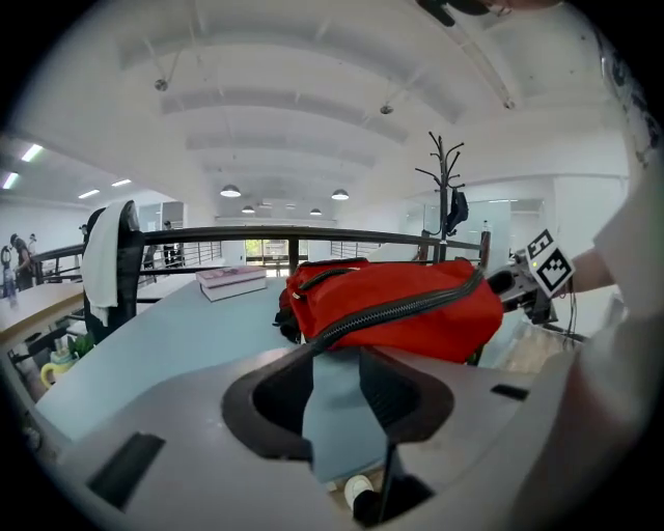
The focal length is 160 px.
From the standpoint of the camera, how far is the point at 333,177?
5.45 m

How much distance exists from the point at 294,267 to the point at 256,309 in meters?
0.52

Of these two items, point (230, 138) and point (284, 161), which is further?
point (284, 161)

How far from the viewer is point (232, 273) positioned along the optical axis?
1.701 ft

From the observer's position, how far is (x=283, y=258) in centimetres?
853.6

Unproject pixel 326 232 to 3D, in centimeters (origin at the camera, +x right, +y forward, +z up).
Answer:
(-5.1, 97.5, 20.4)

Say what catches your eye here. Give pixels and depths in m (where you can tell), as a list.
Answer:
- coat stand (443, 195): 0.901 m
- backpack (400, 300)

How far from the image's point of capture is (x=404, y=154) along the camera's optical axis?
361.4cm

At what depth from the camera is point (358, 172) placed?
16.811 ft

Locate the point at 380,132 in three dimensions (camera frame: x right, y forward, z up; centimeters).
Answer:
(114.6, 311.9, 332.2)

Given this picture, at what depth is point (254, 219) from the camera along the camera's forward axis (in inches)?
286.61

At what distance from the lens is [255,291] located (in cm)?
57.5

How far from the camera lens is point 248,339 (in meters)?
0.29

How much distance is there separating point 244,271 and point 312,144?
4596mm

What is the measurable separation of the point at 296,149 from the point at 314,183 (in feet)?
6.33

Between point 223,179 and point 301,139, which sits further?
point 223,179

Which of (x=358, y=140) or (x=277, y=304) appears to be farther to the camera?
(x=358, y=140)

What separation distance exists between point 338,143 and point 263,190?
144.80 inches
